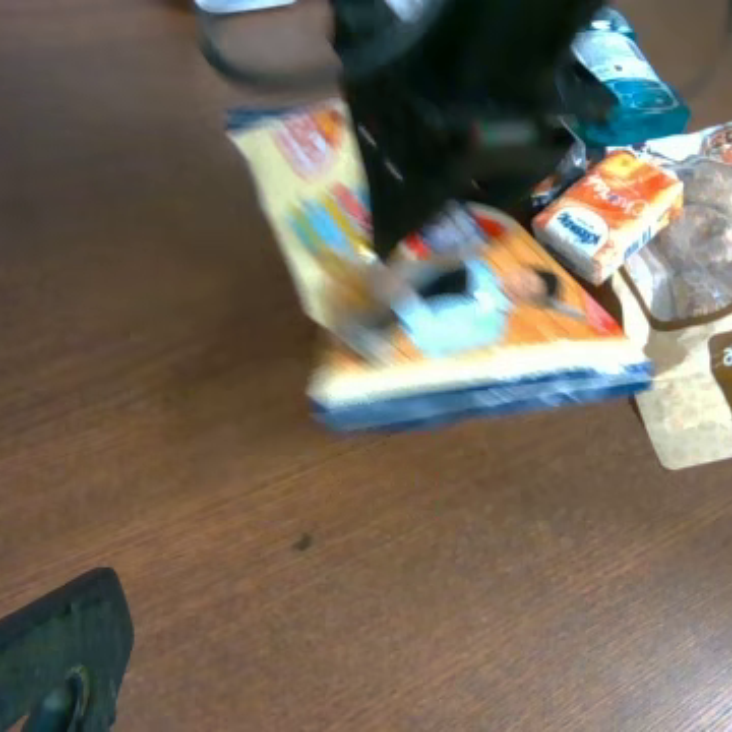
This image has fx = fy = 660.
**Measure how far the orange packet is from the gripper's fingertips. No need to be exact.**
322 millimetres

